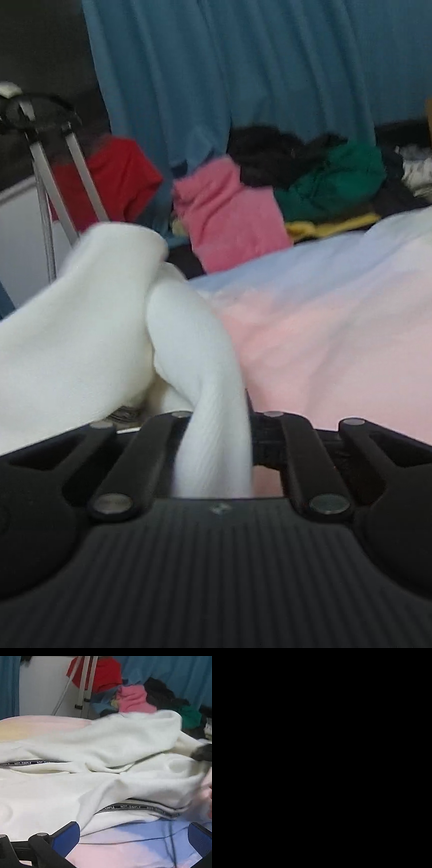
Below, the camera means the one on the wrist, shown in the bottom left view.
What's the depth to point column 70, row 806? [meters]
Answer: 0.351 meters
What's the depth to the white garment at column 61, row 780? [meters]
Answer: 0.390 meters
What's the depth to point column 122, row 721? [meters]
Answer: 0.458 meters
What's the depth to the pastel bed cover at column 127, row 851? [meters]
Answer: 0.294 meters
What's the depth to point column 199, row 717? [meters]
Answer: 1.256 meters
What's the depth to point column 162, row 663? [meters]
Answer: 1.513 meters
